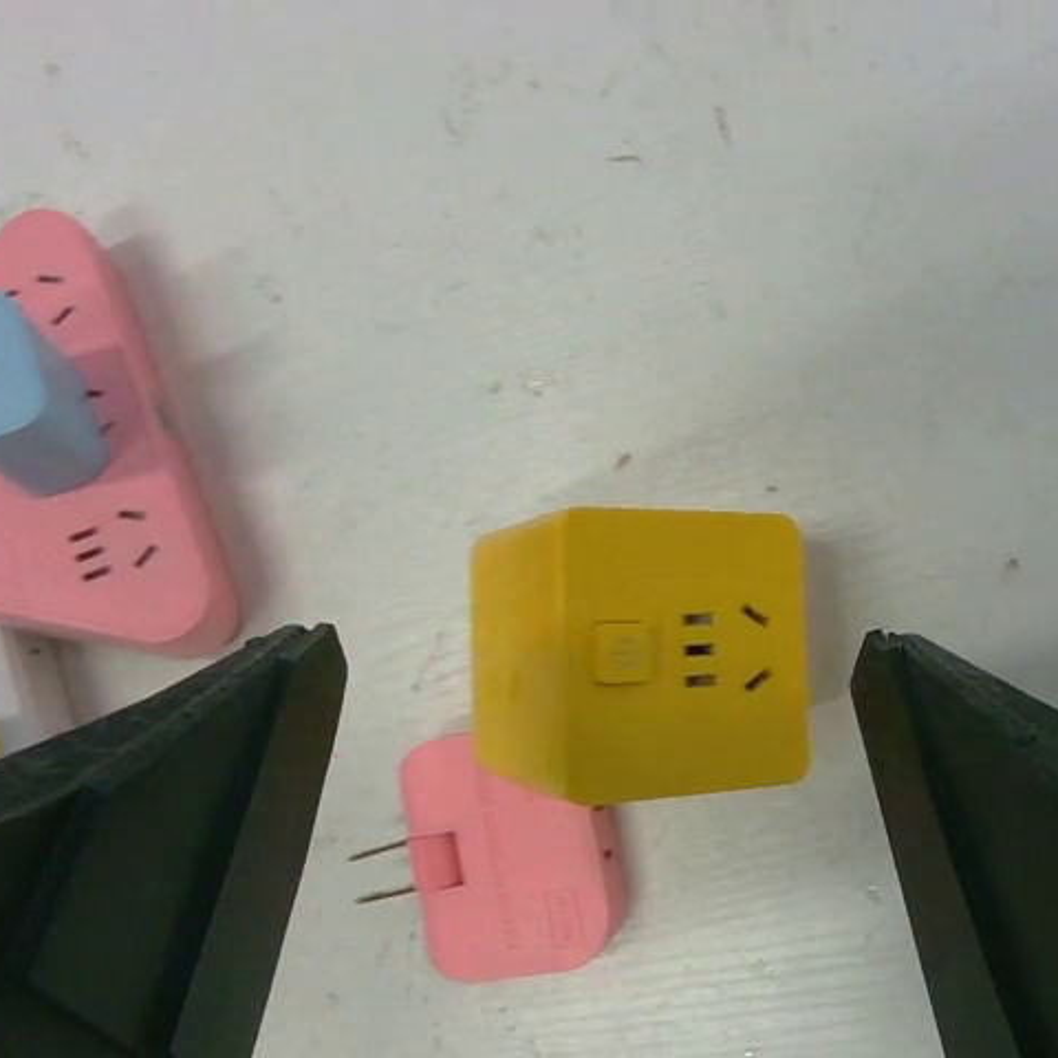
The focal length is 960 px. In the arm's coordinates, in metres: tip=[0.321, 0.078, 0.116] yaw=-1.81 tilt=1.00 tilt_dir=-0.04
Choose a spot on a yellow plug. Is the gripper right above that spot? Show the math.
Yellow plug: at (638, 605)
Going straight down, the gripper lands at: (661, 640)
Error right in the image ~ -0.005 m
Error up in the image ~ 0.007 m
Image right, in the arm's axes = (cos(yaw), sin(yaw)) = (cos(-1.81), sin(-1.81)) = (-0.237, -0.972)
Image up, in the arm's axes = (-sin(yaw), cos(yaw)) = (0.972, -0.237)
Move = error right * image right + error up * image up = -0.005 * (-0.237, -0.972) + 0.007 * (0.972, -0.237) = (0.008, 0.003) m
Goal = tip + move = (0.321, 0.078) + (0.008, 0.003) = (0.329, 0.081) m
Distance to move = sqrt(0.008**2 + 0.003**2) = 0.009 m
Lined up (within 0.02 m)? 0.009 < 0.02, so yes
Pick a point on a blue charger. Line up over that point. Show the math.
Blue charger: at (1, 386)
Going straight down, the gripper lands at: (661, 640)
Error right in the image ~ -0.172 m
Error up in the image ~ 0.063 m
Image right, in the arm's axes = (cos(yaw), sin(yaw)) = (cos(-1.81), sin(-1.81)) = (-0.237, -0.972)
Image up, in the arm's axes = (-sin(yaw), cos(yaw)) = (0.972, -0.237)
Move = error right * image right + error up * image up = -0.172 * (-0.237, -0.972) + 0.063 * (0.972, -0.237) = (0.102, 0.152) m
Goal = tip + move = (0.321, 0.078) + (0.102, 0.152) = (0.423, 0.230) m
Distance to move = sqrt(0.102**2 + 0.152**2) = 0.183 m
Lined up to begin with (within 0.02 m)? 0.183 >= 0.02, so no
